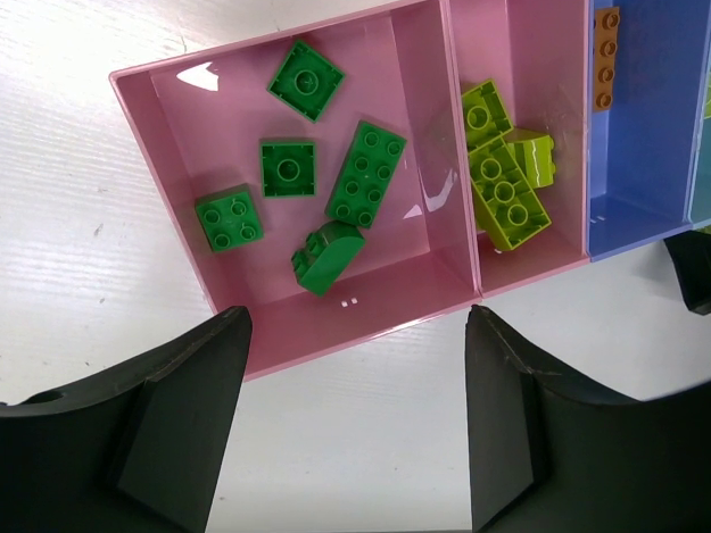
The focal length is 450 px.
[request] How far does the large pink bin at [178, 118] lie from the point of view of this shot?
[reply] 256mm
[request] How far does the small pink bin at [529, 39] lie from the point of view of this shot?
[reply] 263mm
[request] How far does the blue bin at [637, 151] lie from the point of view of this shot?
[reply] 305mm
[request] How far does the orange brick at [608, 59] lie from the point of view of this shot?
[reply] 292mm
